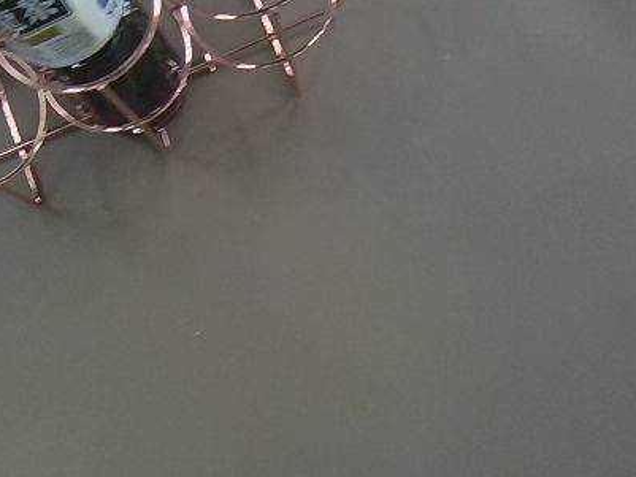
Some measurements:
Query: how far away is the point at (x=444, y=167) from the camera in this shot
(Unit: m)
Result: 0.43m or so.
Query: Camera distance of the point at (x=70, y=181)? (Unit: m)
Result: About 0.44m.
Query: Give the depth of the point at (x=348, y=156) relative to the camera. (Unit: m)
Result: It's about 0.43m away.
Query: If I'm looking through this camera, how far away is the point at (x=10, y=374)? (Unit: m)
Result: The depth is 0.42m.
Query: Find the depth of the point at (x=557, y=3). (Unit: m)
Result: That's 0.44m.
Query: how far away is the point at (x=557, y=3) from the point at (x=444, y=167)
(Unit: m)
Result: The distance is about 0.12m.
Query: How much distance separates the camera from the point at (x=356, y=119)? (Unit: m)
Result: It's 0.44m away.
